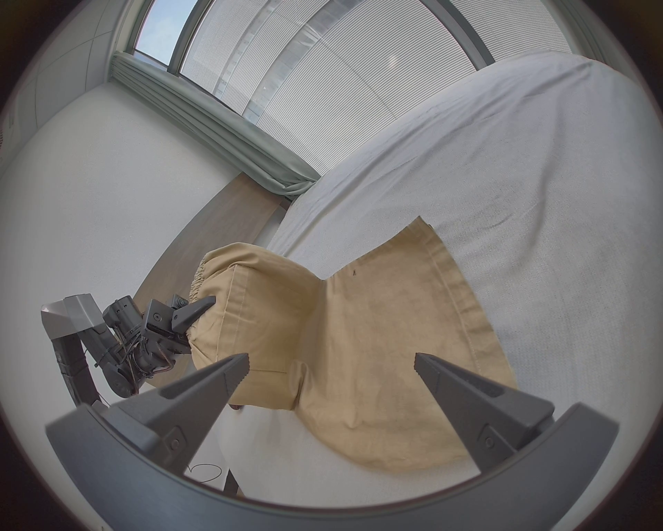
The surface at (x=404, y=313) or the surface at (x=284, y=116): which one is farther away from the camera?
surface at (x=284, y=116)

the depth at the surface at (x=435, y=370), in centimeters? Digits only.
6.9

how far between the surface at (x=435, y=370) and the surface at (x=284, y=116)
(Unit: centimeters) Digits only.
147.7

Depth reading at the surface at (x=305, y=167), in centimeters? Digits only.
119.9

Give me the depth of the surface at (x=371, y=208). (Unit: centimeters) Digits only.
38.8

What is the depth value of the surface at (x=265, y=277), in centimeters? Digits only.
23.2

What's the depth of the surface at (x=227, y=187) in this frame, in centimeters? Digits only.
108.4

